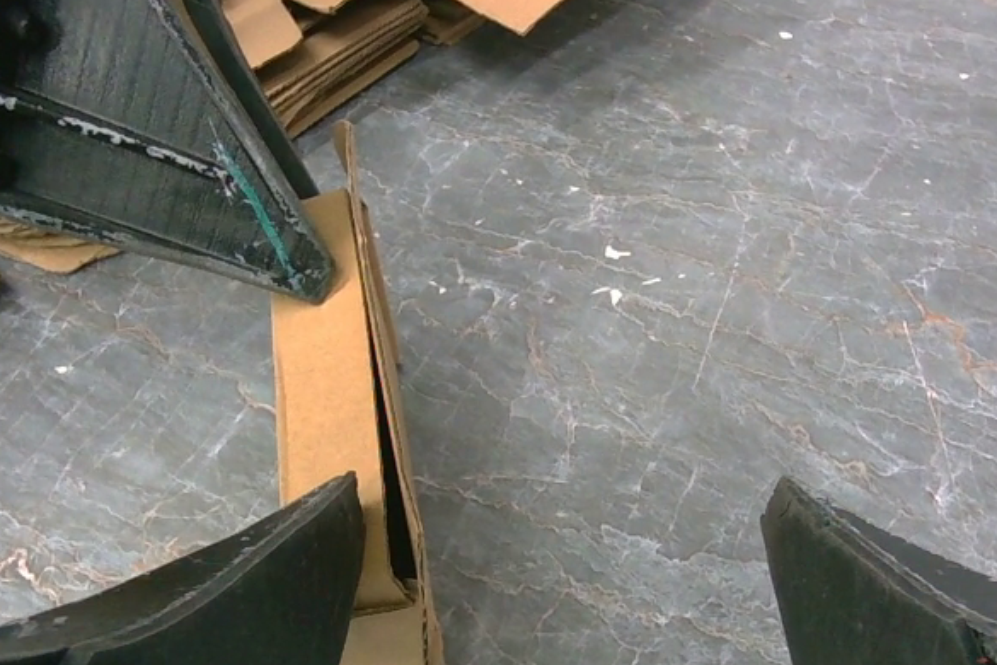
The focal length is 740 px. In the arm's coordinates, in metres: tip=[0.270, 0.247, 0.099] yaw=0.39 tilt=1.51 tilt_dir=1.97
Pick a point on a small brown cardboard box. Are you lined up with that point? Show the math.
Small brown cardboard box: at (336, 346)
Spot straight below the gripper: (565, 642)
Error right in the picture ~ -0.058 m
Error up in the picture ~ 0.046 m
Picture right, in the arm's axes = (cos(yaw), sin(yaw)) = (cos(0.39), sin(0.39)) = (0.925, 0.380)
Picture up, in the arm's axes = (-sin(yaw), cos(yaw)) = (-0.380, 0.925)
Move = error right * picture right + error up * picture up = -0.058 * (0.925, 0.380) + 0.046 * (-0.380, 0.925) = (-0.071, 0.021) m
Target = tip + move = (0.270, 0.247) + (-0.071, 0.021) = (0.199, 0.268) m
Distance to move = sqrt((-0.071)**2 + 0.021**2) = 0.074 m
Lined up (within 0.02 m)? 0.074 >= 0.02, so no
